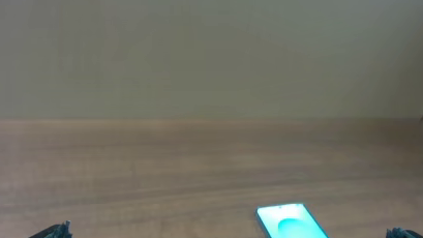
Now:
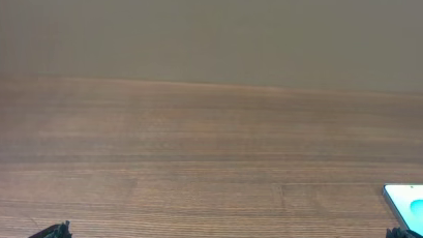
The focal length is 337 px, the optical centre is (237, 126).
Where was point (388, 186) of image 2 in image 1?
[260, 209]
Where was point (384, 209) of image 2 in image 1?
[256, 232]
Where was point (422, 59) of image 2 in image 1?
[288, 89]
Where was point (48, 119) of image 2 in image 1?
out of view
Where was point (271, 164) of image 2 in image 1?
[150, 200]
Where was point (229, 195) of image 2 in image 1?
out of view
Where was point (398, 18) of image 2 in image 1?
[265, 54]
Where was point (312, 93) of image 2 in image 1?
[194, 124]
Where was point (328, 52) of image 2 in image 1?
[206, 85]
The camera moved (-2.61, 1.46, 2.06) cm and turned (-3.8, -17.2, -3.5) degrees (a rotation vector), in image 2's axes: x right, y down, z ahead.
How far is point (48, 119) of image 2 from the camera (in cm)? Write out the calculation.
Same point in image 1: out of view, so can't triangulate
Depth by eye ~ 47.9 cm
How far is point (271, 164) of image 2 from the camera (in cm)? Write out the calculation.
Same point in image 1: (150, 200)
Lens distortion: small
With the camera's turn undone = (150, 200) rotated by (3.8, 17.2, 3.5) degrees = (250, 173)
Shift in x = 250 - 271 = -21 px
Pixels from centre = 250 - 237 = 13 px
Depth = (focal length * move right - pixels from centre * move ahead) / shift = (337 * (-2.61) - 13 * 2.06) / (-21) = (-879.57 - 26.78) / (-21) = -906.35 / (-21) = 43.2 cm
